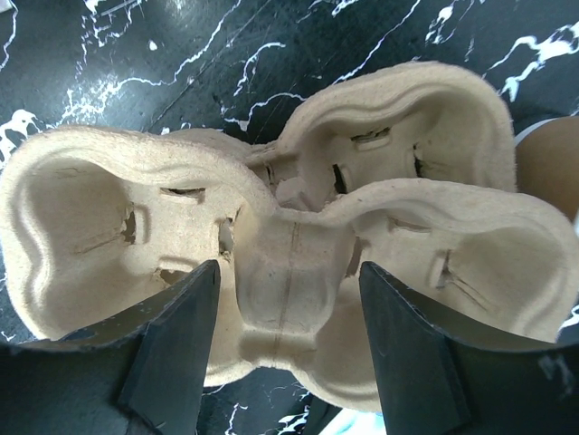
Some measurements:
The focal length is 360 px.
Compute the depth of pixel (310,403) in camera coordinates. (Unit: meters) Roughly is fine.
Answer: 0.31 meters
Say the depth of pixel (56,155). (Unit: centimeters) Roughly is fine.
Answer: 12 centimeters
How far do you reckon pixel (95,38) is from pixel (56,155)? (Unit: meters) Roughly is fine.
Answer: 0.12 meters
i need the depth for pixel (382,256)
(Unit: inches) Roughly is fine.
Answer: 7 inches
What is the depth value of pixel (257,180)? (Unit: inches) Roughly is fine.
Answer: 5 inches
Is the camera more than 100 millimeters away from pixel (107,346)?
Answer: No
